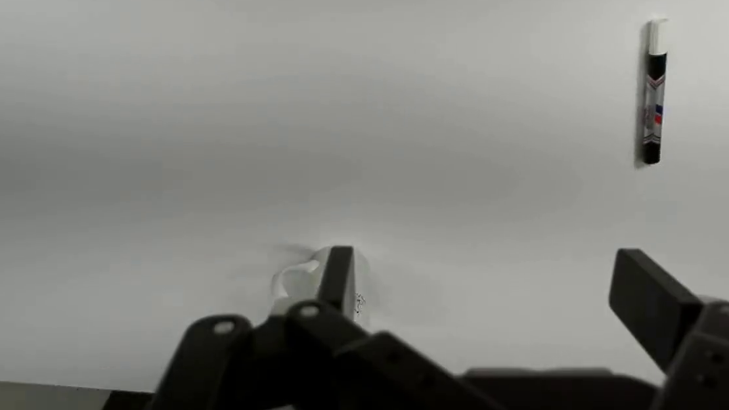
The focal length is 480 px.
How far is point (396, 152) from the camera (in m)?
0.50
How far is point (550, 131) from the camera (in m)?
0.49
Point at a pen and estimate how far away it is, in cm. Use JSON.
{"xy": [657, 49], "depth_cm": 42.8}
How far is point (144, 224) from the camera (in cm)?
55.4
